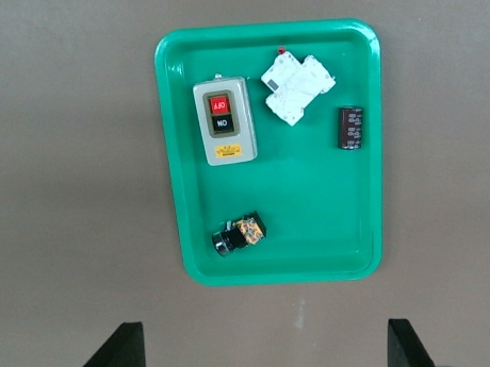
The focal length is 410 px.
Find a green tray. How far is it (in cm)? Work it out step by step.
Position in the image: (313, 192)
Edges: (265, 24), (281, 281)
Size in the image = √((281 - 265)² + (281 - 24)²) = 257 px
True size ≈ 33.1 cm
Depth = focal length · true size / size in the image = 410 · 33.1 / 257 = 52.8 cm
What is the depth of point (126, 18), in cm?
48.9
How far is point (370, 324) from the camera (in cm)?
60.4
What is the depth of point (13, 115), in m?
0.525
